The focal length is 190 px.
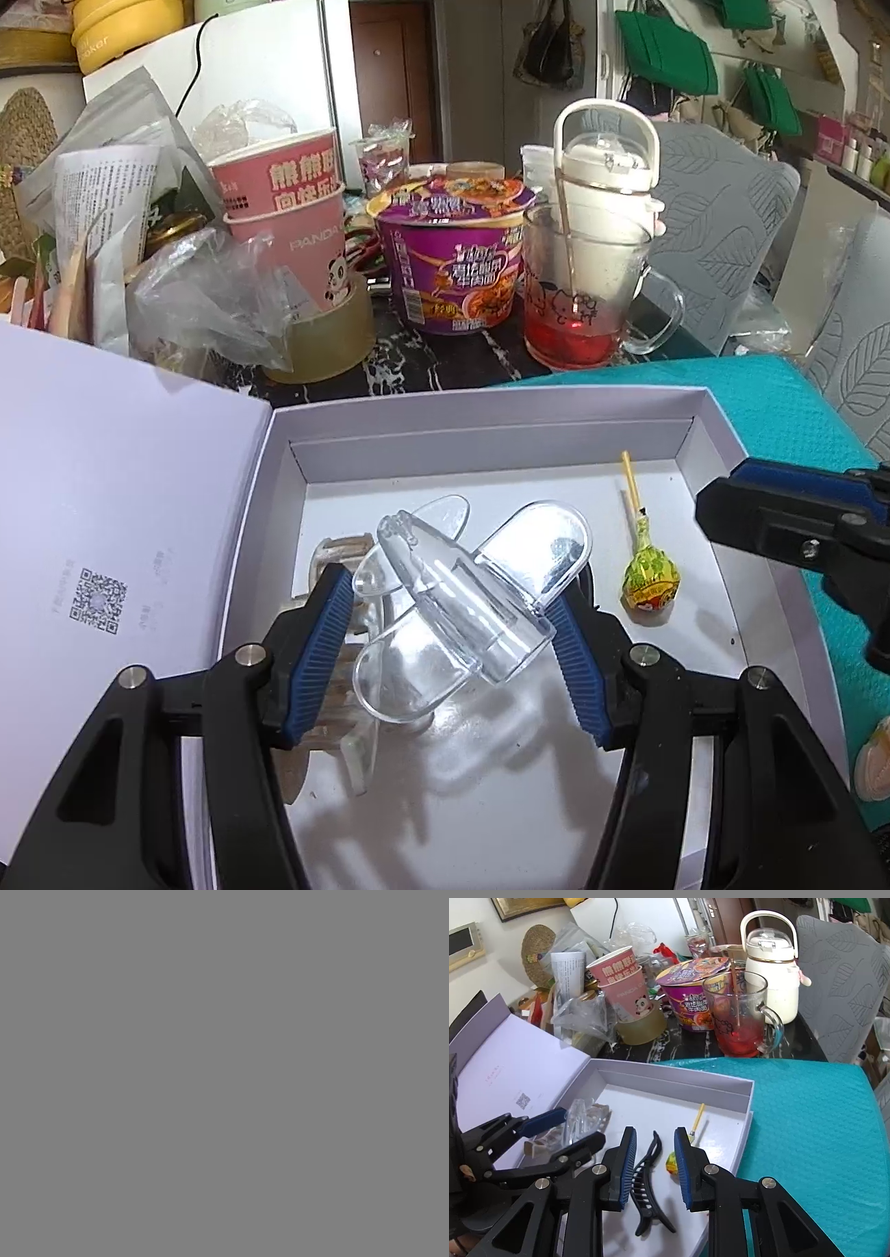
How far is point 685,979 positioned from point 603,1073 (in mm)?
193

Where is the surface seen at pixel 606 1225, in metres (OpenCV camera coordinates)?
(-0.064, 0.159, 0.152)

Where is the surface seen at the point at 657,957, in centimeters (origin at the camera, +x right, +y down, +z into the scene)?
(-3.3, -37.6, 51.8)

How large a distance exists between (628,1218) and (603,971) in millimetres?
340

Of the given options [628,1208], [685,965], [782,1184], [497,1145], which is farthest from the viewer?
[685,965]

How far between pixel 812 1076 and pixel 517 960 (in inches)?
33.13

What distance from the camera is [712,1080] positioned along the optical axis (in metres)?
0.184

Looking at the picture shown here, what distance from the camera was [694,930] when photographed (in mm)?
474

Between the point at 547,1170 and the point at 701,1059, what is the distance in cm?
23.8

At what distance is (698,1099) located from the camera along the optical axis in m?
0.218

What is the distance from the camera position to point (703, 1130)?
202 millimetres

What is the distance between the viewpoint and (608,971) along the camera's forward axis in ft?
0.860

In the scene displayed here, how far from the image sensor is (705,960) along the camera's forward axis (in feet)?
1.038

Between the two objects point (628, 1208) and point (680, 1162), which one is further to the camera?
point (628, 1208)

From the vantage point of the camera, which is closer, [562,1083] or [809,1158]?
[809,1158]

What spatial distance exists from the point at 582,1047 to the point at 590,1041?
0.084 feet

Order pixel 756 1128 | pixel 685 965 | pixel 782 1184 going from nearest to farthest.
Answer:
pixel 782 1184 → pixel 756 1128 → pixel 685 965

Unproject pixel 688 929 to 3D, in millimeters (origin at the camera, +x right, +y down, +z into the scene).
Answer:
(93, -622, 627)

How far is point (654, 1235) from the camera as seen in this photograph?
0.137 metres

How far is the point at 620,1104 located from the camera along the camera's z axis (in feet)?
0.852

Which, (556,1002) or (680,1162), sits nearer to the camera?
(680,1162)

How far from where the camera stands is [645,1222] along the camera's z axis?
138mm

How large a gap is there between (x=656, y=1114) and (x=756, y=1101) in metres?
0.122
